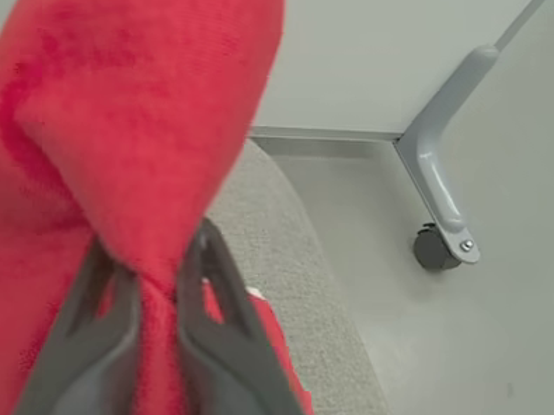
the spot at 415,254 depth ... 1061 millimetres.
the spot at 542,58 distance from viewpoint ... 1584 millimetres.
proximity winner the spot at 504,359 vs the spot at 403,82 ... The spot at 403,82.
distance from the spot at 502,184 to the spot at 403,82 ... 472 millimetres.
